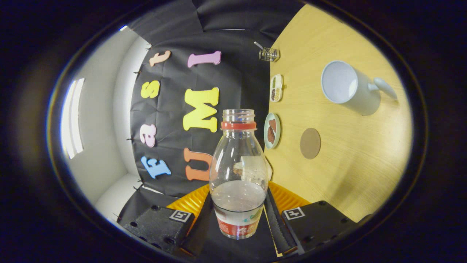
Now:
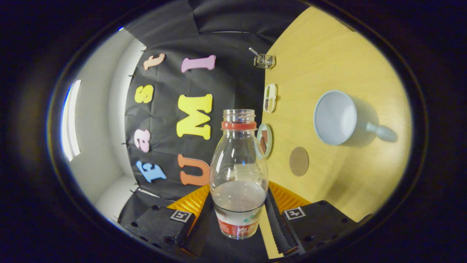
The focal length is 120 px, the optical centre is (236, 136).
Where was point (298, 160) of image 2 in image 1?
[309, 142]
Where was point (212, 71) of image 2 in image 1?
[218, 66]
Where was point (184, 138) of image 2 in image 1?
[190, 131]
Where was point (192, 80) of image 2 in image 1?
[198, 74]
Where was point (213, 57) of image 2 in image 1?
[218, 52]
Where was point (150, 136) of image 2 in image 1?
[156, 131]
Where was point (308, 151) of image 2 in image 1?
[319, 131]
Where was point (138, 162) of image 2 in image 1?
[143, 157]
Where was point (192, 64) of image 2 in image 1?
[198, 60]
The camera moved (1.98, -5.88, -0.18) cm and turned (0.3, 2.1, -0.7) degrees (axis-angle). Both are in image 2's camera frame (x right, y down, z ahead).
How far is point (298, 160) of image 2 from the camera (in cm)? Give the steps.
Match in image 1: (309, 142)
Lens distortion: too large to triangulate
Depth ≈ 33.2 cm
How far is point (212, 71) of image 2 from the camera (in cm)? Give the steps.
Match in image 1: (218, 66)
Lens distortion: too large to triangulate
Depth ≈ 74.2 cm
